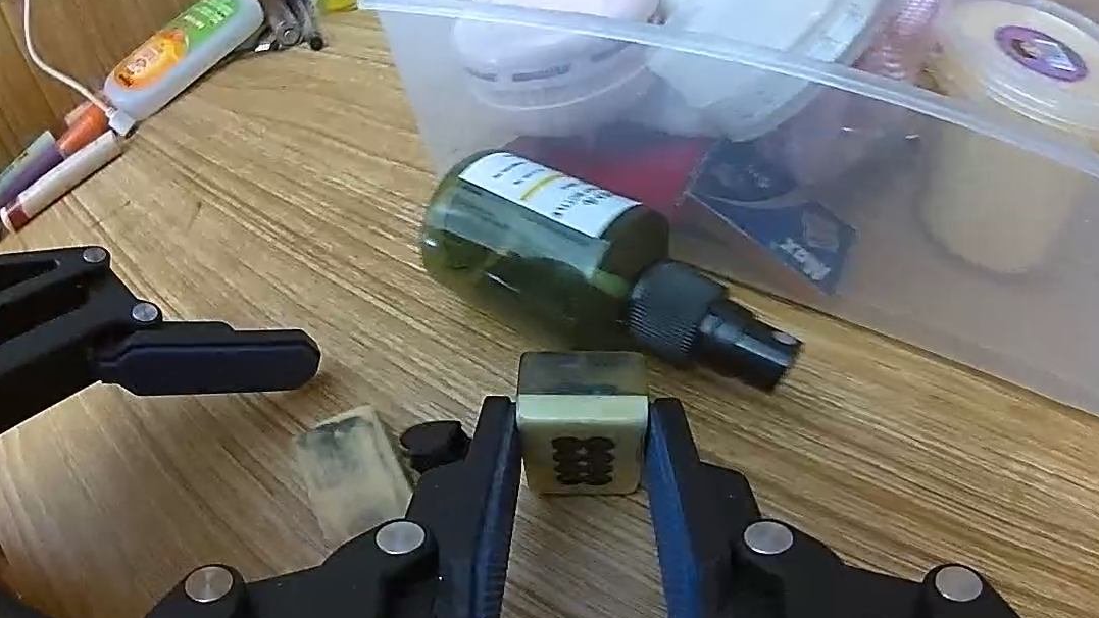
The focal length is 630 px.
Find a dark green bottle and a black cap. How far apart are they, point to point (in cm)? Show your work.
Dark green bottle: pixel (548, 251), depth ≈ 13.9 cm
Black cap: pixel (685, 319), depth ≈ 13.4 cm
Gap in the image plane ≈ 3.3 cm
Depth gap = 13.9 - 13.4 = 0.5 cm
Straight-line distance = √(gap in the image plane² + depth gap²) = √(3.3² + 0.5²) = 3.3 cm
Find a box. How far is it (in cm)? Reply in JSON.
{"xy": [1082, 333], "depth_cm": 11.2}
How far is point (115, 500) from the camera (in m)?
0.14
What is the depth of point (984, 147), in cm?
9.9
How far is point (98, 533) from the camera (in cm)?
13.4
